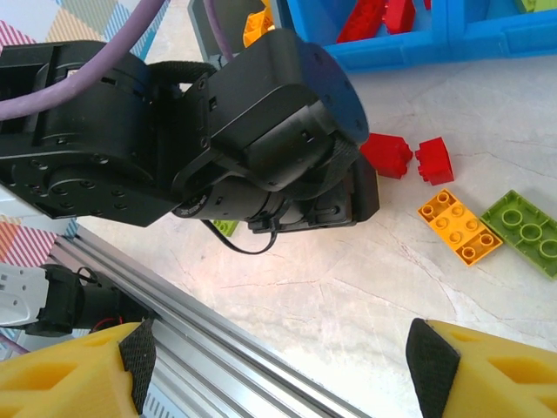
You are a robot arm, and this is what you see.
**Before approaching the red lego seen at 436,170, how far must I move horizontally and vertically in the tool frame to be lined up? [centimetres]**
Right 13.6 centimetres, down 2.6 centimetres.

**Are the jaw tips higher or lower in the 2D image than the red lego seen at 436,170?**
Lower.

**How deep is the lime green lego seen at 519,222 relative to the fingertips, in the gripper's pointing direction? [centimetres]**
15.5 centimetres.

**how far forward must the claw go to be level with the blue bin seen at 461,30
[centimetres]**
25.2 centimetres.

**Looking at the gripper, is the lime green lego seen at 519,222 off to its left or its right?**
Right.

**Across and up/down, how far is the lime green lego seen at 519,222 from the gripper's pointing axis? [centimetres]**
Right 18.0 centimetres, down 4.7 centimetres.

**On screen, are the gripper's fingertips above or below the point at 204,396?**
Above.

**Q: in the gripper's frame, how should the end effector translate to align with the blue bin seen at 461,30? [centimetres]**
Right 15.3 centimetres, up 8.3 centimetres.

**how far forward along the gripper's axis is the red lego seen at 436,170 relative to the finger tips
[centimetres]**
21.0 centimetres.

